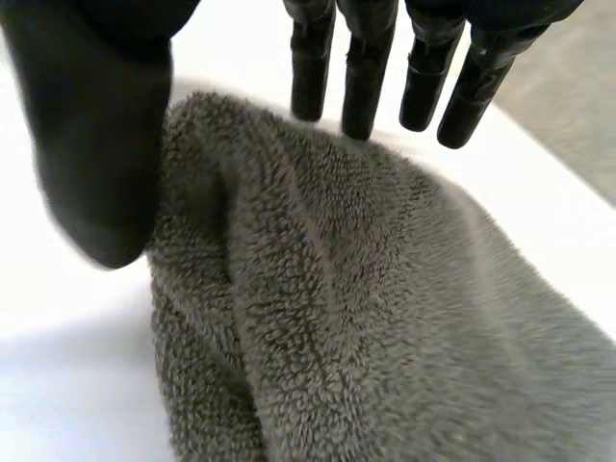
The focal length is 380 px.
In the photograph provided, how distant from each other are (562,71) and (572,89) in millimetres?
42

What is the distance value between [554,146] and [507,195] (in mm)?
252

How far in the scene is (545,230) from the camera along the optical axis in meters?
0.520

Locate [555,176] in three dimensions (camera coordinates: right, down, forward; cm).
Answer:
(42.1, -8.6, 63.0)

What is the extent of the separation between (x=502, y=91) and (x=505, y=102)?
0.081ft

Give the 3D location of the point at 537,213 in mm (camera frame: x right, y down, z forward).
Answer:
(335, -21, 542)

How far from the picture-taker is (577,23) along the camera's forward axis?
2.232ft

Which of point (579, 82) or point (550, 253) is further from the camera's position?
point (579, 82)

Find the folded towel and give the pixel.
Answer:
(336, 318)

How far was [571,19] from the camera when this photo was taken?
0.690 meters

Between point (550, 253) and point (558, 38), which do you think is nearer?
point (550, 253)

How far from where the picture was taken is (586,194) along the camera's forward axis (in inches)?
24.26

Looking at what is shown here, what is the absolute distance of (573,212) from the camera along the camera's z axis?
0.559 metres

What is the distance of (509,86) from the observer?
2.581 ft

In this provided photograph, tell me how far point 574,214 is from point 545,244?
107 millimetres

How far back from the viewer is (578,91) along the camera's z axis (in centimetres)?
67.4

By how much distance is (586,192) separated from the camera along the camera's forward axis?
62.3cm

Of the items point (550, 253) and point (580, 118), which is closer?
point (550, 253)
